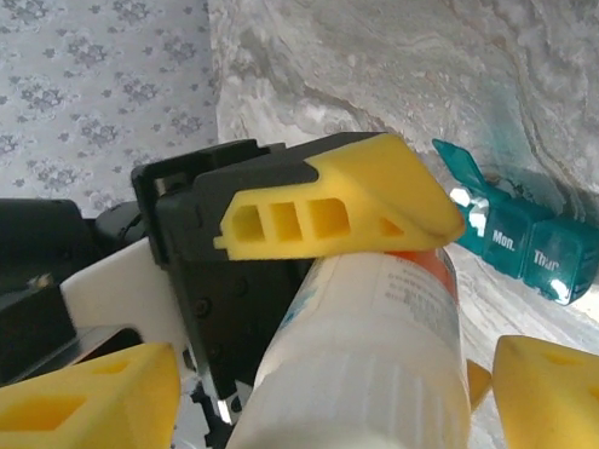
Prompt: Horizontally, is the gripper to the left or right of the teal-blue pill box at pixel 529,237 in the frame?
[A] left
[B] right
Response: A

Prompt: Is the lid left of the claw?
[A] Yes
[B] No
Response: B

Prompt: Which vertical direction in the frame gets the teal-blue pill box at pixel 529,237 over to the lid?
[A] up
[B] down
Response: A

